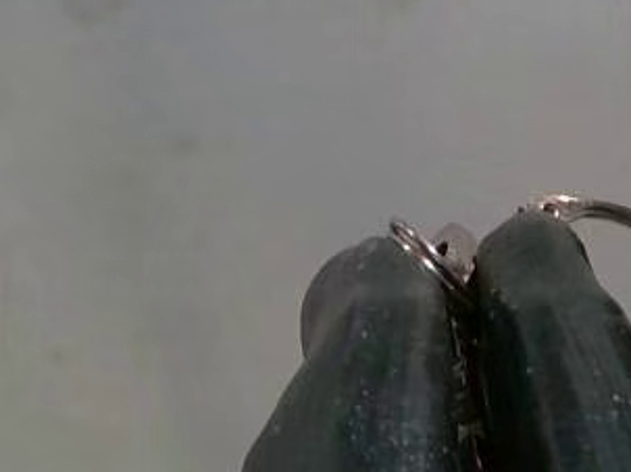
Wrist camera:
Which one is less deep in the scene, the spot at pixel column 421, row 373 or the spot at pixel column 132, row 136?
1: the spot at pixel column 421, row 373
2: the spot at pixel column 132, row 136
1: the spot at pixel column 421, row 373
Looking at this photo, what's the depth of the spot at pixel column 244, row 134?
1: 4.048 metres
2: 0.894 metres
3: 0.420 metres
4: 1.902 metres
2: 0.894 metres
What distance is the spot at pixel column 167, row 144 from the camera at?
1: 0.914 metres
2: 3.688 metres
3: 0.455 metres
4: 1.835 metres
1: 0.914 metres
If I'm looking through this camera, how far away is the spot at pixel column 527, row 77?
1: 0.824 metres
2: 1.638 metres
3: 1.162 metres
1: 0.824 metres
